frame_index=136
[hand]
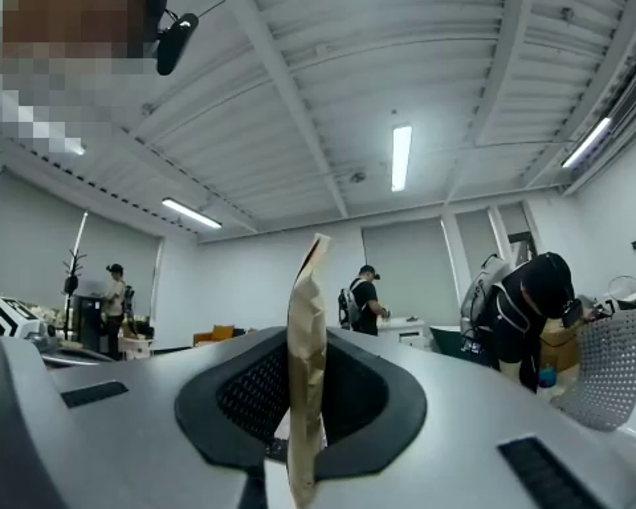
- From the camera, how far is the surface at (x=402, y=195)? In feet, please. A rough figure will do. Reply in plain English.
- It's roughly 11 feet from the lens.
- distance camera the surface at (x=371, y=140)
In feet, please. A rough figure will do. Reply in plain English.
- Maybe 7 feet.
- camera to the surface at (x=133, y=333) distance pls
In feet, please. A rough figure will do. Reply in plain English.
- I'd say 9 feet.
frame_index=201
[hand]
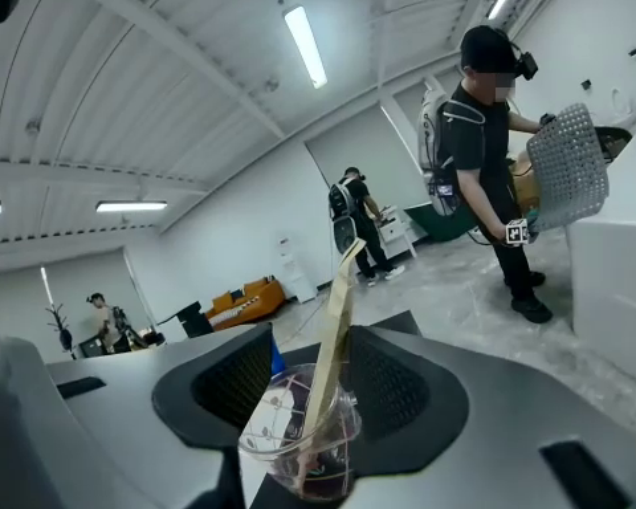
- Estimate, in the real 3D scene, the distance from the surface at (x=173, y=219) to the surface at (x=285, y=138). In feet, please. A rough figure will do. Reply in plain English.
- 10 feet or so.
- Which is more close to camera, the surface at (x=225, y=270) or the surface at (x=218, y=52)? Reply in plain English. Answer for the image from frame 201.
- Looks like the surface at (x=218, y=52).
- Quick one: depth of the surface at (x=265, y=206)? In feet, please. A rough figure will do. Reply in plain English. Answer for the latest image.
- 12 feet.
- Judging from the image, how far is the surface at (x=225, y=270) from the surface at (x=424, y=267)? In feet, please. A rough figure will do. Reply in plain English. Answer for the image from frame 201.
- About 12 feet apart.
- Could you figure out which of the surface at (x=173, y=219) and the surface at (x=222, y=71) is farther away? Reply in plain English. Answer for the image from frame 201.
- The surface at (x=173, y=219) is the farther one.
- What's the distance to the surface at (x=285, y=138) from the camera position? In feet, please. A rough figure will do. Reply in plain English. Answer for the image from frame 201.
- That's 10 feet.
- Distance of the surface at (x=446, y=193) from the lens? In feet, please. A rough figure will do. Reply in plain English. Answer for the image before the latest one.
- That's 10 feet.
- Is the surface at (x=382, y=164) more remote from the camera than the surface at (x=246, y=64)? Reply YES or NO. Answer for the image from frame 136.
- YES.
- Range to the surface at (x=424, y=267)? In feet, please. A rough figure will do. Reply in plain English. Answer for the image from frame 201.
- The surface at (x=424, y=267) sits about 7 feet away.
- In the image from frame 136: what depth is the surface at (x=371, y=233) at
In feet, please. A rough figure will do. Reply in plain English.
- About 12 feet.
